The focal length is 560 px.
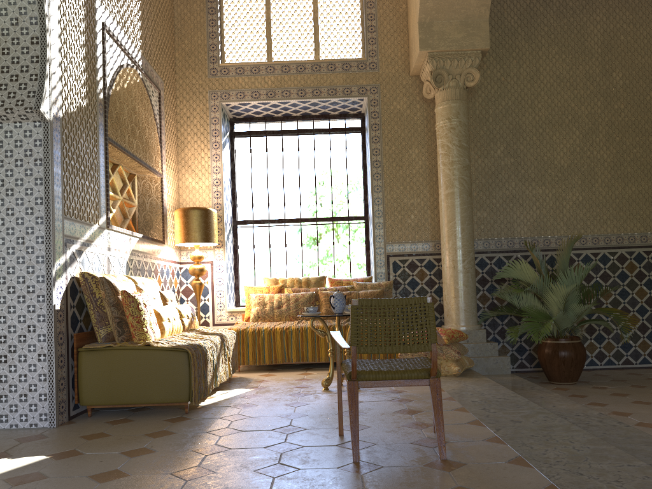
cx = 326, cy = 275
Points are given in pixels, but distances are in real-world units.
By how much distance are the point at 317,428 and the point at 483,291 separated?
6306 mm

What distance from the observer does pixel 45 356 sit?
18.6ft

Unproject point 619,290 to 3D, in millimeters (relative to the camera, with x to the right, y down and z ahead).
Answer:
(5538, 264, 10625)

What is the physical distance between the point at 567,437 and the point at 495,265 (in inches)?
249

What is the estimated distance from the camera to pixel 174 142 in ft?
34.6

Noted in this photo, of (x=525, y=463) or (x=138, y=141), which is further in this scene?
(x=138, y=141)

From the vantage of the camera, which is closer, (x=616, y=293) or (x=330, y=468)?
(x=330, y=468)

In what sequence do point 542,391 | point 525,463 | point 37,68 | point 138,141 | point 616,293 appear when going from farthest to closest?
point 616,293
point 138,141
point 542,391
point 37,68
point 525,463

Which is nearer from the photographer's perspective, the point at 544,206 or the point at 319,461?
the point at 319,461

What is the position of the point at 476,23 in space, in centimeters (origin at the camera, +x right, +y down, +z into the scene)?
(258, -433, 967)

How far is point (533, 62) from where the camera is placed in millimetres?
10770

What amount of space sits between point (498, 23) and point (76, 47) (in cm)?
784

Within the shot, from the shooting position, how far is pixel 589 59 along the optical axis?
10.8 m

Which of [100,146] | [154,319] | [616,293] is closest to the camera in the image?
[154,319]

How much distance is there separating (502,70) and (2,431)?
9.99m

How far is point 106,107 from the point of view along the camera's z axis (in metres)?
7.25

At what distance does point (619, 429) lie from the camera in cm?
555

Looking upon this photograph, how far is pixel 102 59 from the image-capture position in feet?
23.7

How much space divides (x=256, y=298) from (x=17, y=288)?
15.3 ft

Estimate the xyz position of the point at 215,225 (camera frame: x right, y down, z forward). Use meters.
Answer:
(-1.93, -0.89, 9.85)

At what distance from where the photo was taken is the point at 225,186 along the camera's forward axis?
430 inches

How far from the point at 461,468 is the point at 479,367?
5.62m

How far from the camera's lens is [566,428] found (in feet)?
16.3
